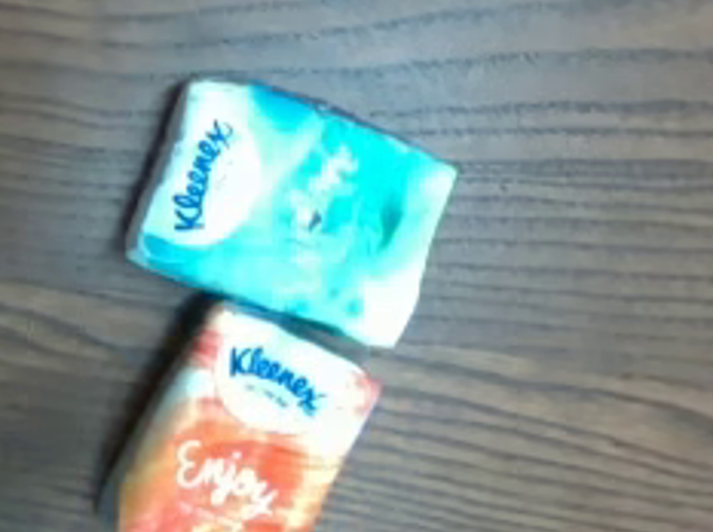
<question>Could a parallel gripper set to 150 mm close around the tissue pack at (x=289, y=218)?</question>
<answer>yes</answer>
